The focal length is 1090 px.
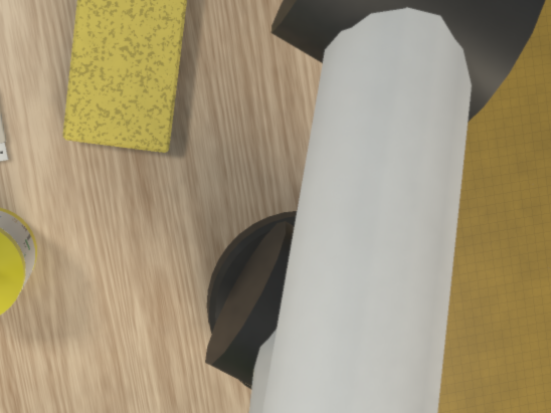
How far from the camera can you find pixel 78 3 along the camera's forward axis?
2.330 feet

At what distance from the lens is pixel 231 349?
2.080ft

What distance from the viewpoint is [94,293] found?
2.485ft

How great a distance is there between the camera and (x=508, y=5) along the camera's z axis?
1.771ft

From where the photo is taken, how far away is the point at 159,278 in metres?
0.762

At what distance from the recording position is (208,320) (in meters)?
0.754

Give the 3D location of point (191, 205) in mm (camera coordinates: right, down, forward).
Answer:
(-58, -1, 758)

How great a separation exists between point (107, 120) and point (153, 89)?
36 mm

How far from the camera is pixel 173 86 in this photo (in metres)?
0.723

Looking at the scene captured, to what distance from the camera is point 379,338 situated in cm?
45.8

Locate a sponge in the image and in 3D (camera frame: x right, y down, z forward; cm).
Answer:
(124, 63), at (-9.8, -9.3, 71.7)

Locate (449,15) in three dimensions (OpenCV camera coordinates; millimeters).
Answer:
(85, -93, 534)
